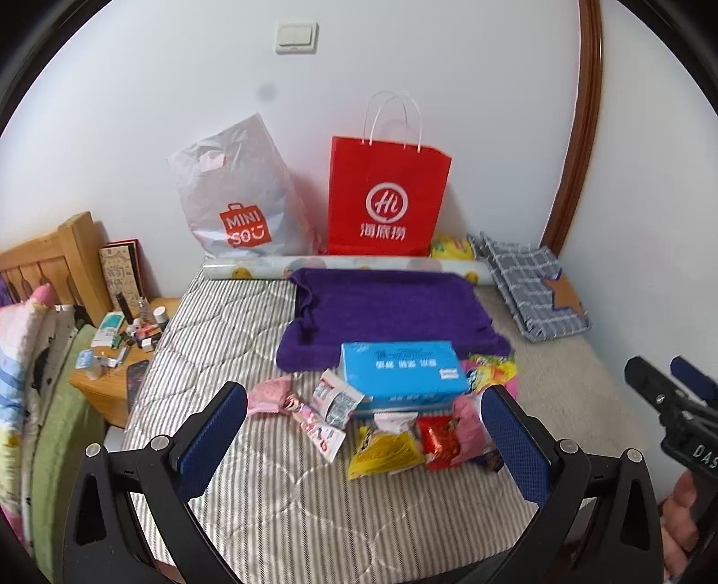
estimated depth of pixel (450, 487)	26 centimeters
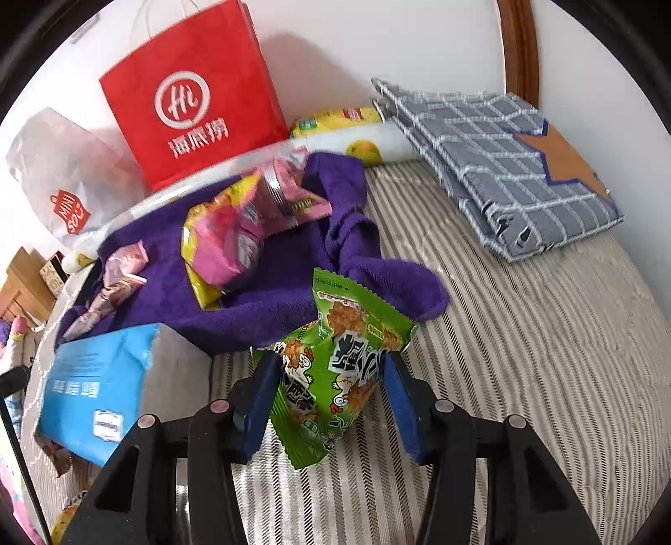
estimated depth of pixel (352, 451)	11 centimeters
